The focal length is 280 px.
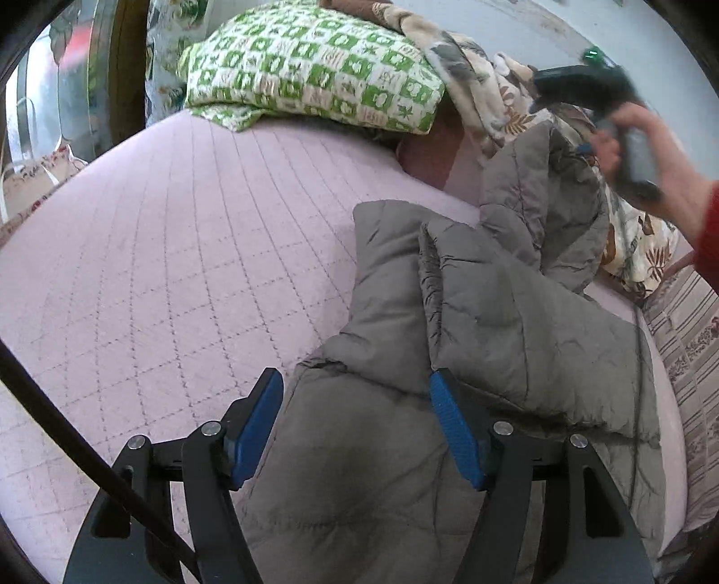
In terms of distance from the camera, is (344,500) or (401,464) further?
(401,464)

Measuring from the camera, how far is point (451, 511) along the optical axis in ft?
0.37

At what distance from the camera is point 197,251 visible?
218 millimetres

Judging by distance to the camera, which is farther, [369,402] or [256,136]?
[256,136]

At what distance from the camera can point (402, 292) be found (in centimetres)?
17.5

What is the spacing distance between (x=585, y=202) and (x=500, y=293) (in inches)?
15.63

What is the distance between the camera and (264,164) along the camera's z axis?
34.2cm

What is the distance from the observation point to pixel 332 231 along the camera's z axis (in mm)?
286

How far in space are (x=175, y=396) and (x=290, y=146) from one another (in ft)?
1.29

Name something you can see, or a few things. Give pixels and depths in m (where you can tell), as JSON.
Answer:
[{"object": "pink quilted bed", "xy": [180, 252], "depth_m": 0.211}, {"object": "thin dark cord", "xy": [639, 342]}, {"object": "green-and-white checked pillow", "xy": [315, 68], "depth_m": 0.323}, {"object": "red sleeve", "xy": [711, 234]}, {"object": "grey quilted jacket", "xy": [495, 342], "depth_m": 0.142}, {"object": "striped fabric", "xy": [688, 342]}]

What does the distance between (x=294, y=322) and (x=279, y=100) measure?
1.321ft

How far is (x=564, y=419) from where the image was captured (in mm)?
153

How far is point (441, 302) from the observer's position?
15.0cm

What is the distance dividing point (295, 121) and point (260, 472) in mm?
546

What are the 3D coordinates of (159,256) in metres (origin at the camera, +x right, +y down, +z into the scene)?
(-0.180, -0.033, 0.201)

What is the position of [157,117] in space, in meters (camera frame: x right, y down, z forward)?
(-0.574, -0.508, 0.512)

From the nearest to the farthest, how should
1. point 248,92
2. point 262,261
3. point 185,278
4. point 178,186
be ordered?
1. point 185,278
2. point 262,261
3. point 178,186
4. point 248,92

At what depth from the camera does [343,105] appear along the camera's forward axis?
0.37 meters
